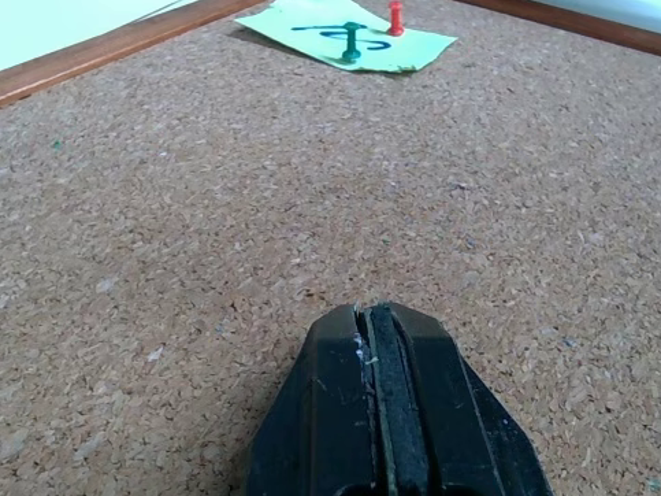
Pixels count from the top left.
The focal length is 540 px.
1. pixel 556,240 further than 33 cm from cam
No.
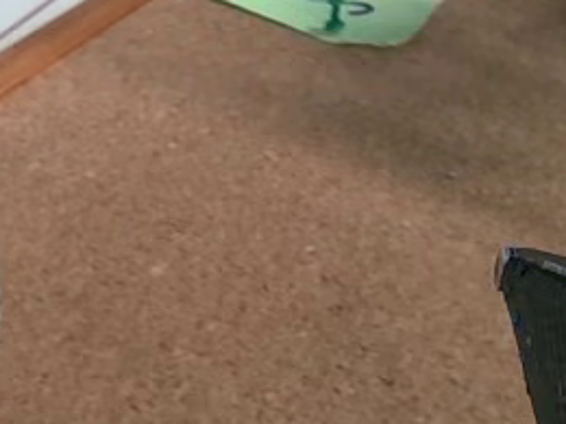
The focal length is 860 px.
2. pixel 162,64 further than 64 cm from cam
No.
